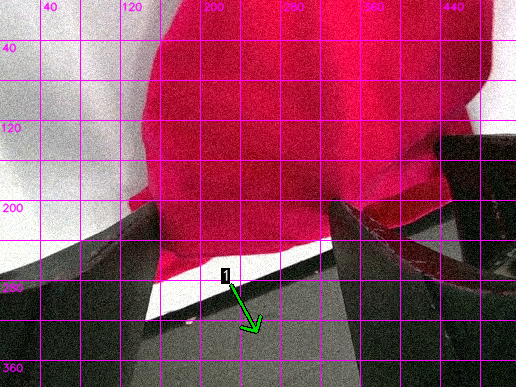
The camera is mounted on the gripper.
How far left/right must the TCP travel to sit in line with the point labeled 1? 0.006 metres to the right to line up with the point labeled 1.
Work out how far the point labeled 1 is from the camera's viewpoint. Close to 0.206 metres.
